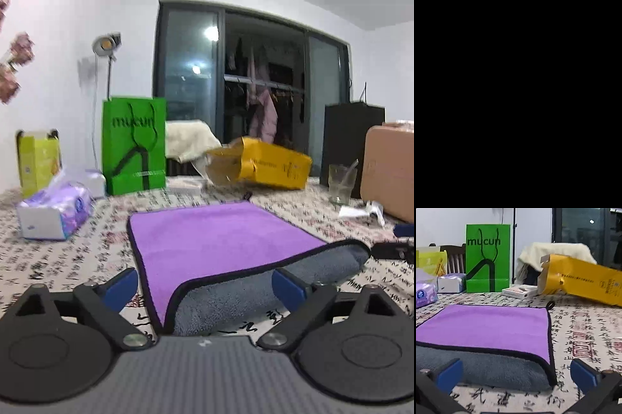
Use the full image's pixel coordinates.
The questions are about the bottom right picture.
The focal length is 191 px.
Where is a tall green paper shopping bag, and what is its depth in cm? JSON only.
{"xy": [488, 257], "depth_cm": 68.9}
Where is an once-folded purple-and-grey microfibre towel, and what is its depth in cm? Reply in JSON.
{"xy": [489, 336], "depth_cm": 34.9}
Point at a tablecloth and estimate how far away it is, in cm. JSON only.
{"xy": [593, 341], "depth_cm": 34.3}
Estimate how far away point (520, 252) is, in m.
1.940
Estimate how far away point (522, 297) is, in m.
0.635
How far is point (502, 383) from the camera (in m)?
0.218
